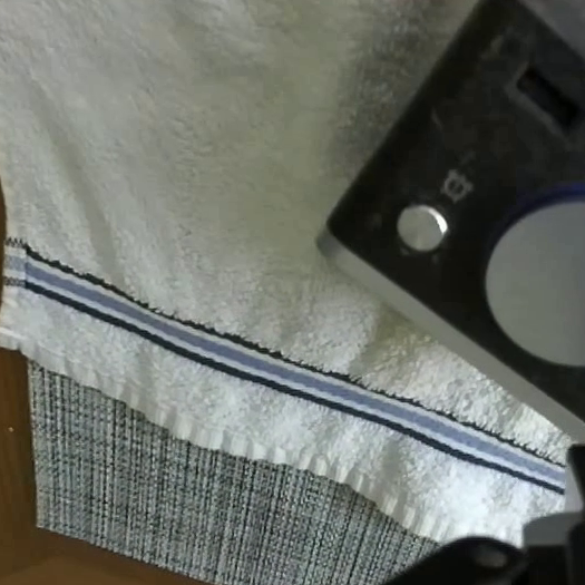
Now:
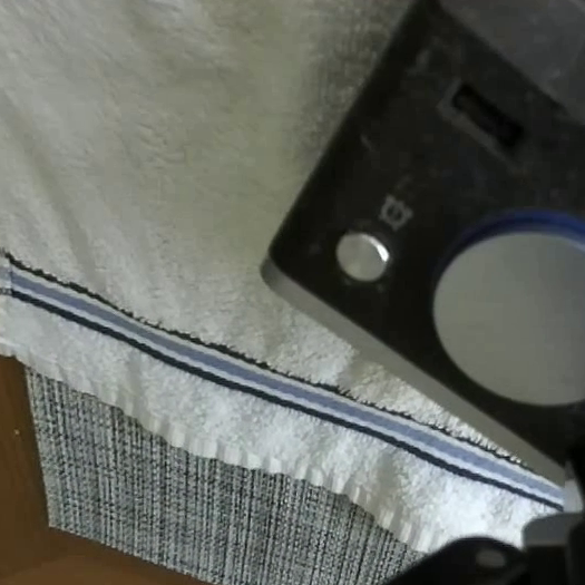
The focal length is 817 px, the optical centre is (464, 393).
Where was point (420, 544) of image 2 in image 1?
[423, 529]
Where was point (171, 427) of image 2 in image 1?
[177, 418]
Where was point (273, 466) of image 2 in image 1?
[277, 456]
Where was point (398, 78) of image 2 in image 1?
[471, 62]
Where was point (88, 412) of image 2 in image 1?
[89, 407]
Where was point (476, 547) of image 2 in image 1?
on the gripper
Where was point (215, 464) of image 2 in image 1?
[217, 456]
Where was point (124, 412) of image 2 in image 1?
[128, 406]
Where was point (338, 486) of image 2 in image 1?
[341, 475]
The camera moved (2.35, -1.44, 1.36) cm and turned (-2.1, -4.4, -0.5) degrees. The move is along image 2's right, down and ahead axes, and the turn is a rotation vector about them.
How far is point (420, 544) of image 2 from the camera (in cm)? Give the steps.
Same point in image 1: (423, 529)
Lens distortion: small
Corrected for the turn = (423, 529) rotated by (2.1, 4.4, 0.5) degrees = (485, 498)
Shift in x = 485 - 420 = 65 px
Pixels from centre = 485 - 464 = 21 px
Depth = (focal length · move right - pixels from centre · move ahead) / shift = (817 · 2.35 - 21 · 1.36) / 65 = (1919.95 - 28.56) / 65 = 1891.39 / 65 = 29.1 cm
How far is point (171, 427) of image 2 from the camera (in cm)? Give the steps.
Same point in image 1: (177, 418)
Lens distortion: small
Corrected for the turn = (177, 418) rotated by (2.1, 4.4, 0.5) degrees = (246, 386)
Shift in x = 246 - 171 = 75 px
Pixels from centre = 246 - 464 = -218 px
Depth = (focal length · move right - pixels from centre · move ahead) / shift = (817 · 2.35 - (-218) · 1.36) / 75 = (1919.95 - (-296.48)) / 75 = 2216.43 / 75 = 29.6 cm
